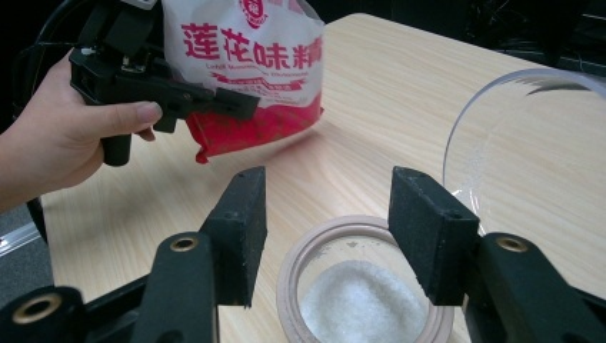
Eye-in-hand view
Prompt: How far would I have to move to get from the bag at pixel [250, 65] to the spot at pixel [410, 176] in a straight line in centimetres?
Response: 19.5

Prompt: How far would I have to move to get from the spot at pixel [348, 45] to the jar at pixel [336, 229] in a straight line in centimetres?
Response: 43.4

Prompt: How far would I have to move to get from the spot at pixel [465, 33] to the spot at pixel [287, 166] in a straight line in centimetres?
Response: 151.9

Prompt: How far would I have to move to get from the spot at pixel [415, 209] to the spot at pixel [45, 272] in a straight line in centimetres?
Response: 131.1

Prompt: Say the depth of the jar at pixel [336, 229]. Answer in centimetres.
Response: 16.4

